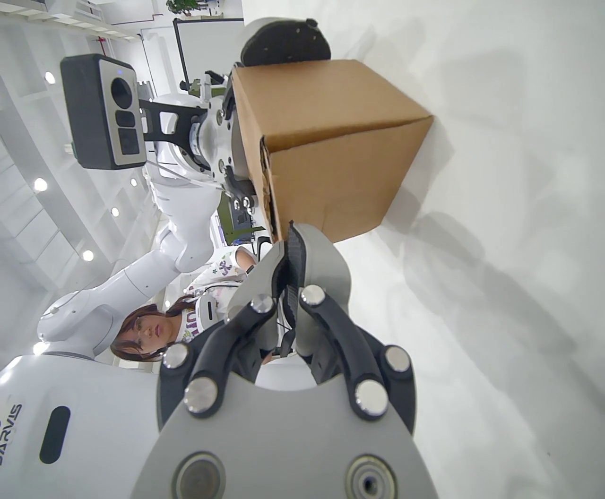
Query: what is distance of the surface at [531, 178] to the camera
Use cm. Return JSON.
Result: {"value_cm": 7.0}
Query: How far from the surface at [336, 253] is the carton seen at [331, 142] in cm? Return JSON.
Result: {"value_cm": 4.6}
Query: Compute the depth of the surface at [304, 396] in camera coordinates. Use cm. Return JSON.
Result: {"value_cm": 6.0}
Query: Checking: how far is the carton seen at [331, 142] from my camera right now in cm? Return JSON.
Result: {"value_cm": 9.3}
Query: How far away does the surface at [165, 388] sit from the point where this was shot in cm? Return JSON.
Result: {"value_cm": 6.0}
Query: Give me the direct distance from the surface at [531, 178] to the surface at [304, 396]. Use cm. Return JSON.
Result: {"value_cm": 9.9}
